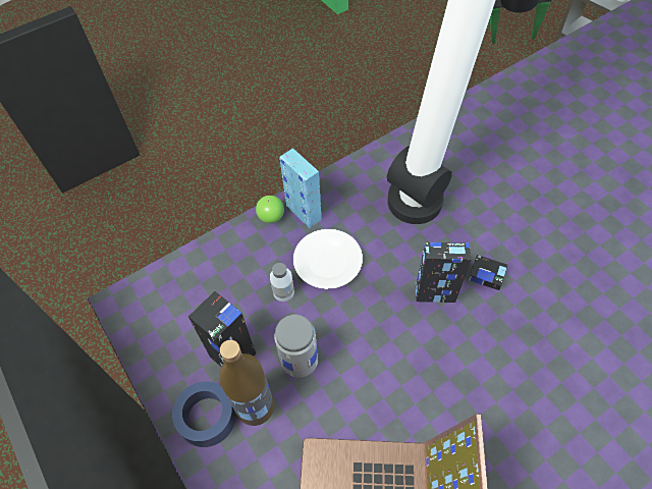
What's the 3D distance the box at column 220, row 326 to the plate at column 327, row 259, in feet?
1.2 feet
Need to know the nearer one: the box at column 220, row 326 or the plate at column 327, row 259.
The box
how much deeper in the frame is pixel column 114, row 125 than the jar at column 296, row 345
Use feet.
4.3 feet
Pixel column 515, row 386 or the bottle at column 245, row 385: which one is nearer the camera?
The bottle at column 245, row 385
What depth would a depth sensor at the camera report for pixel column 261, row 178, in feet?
8.1 feet
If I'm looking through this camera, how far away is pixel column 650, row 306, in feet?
4.1 feet
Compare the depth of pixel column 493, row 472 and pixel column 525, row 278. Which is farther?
Pixel column 525, row 278
